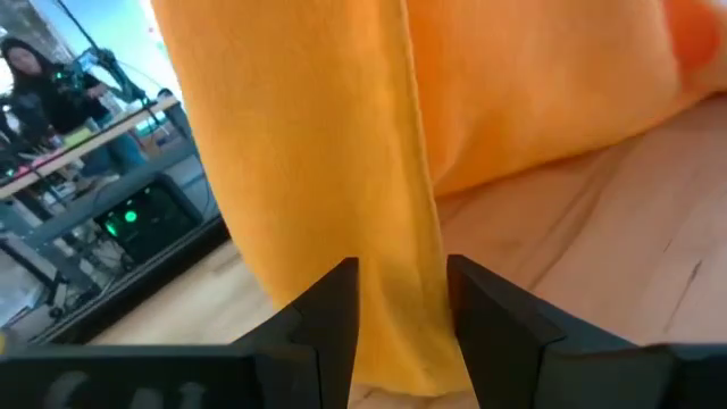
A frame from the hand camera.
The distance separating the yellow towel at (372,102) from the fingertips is 49 mm.
